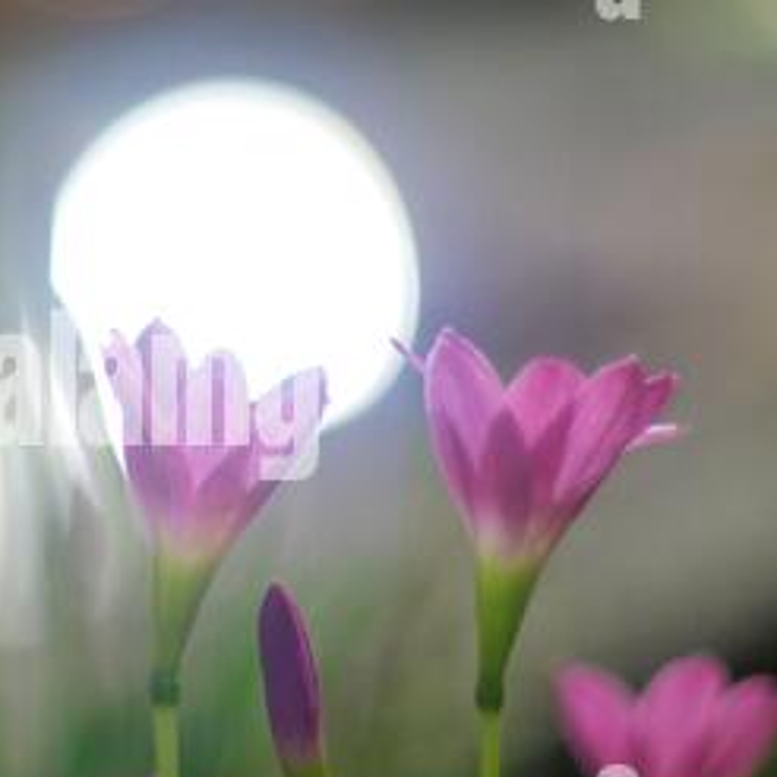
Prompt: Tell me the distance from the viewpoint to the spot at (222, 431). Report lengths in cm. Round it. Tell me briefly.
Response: The depth is 40cm.

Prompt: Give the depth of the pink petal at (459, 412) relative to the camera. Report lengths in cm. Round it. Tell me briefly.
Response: It's 40cm away.

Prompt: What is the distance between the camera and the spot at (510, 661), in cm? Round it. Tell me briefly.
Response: 41cm.

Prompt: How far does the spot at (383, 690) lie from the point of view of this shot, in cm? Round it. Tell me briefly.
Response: It's 41cm away.

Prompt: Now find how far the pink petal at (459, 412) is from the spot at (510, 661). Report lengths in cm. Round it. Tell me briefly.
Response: Looks like 4cm.

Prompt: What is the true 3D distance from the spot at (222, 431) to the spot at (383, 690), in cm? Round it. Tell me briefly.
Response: They're about 5cm apart.

